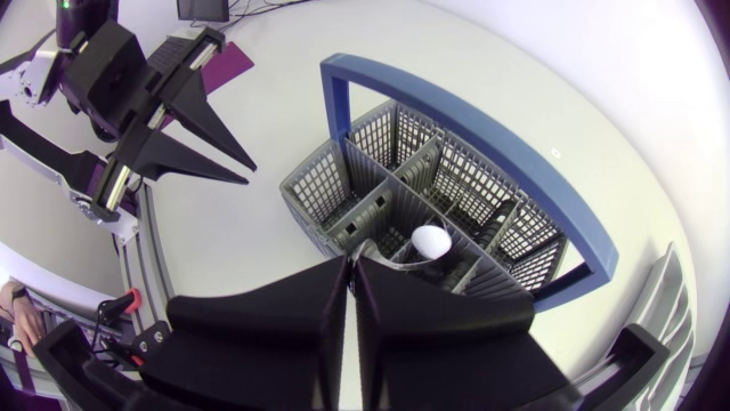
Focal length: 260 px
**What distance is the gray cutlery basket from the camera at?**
approx. 224 millimeters

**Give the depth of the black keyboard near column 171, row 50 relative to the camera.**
approx. 689 millimeters

